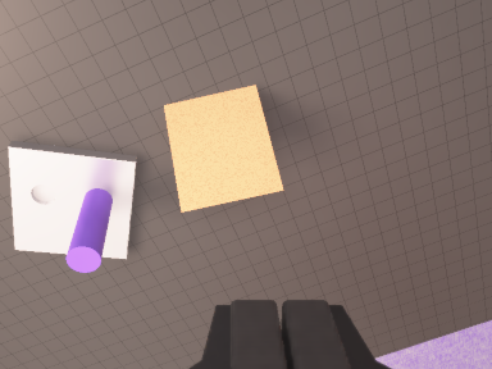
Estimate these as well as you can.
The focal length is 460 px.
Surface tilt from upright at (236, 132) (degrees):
34
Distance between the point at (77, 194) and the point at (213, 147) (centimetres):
10
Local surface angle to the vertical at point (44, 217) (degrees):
90
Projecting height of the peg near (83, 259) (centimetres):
6
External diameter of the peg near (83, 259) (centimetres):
2
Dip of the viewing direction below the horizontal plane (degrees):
58
